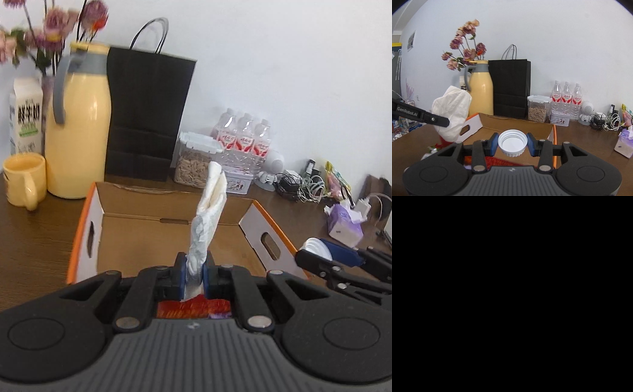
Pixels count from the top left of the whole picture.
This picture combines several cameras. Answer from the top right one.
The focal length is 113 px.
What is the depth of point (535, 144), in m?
0.100
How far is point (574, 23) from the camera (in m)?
0.466
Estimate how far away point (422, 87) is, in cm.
113.1
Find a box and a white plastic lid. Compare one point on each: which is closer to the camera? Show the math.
Box: pixel (520, 126), depth ≈ 43.6 cm
White plastic lid: pixel (512, 142), depth ≈ 12.9 cm
Comparison: 12.9 < 43.6
Closer: white plastic lid
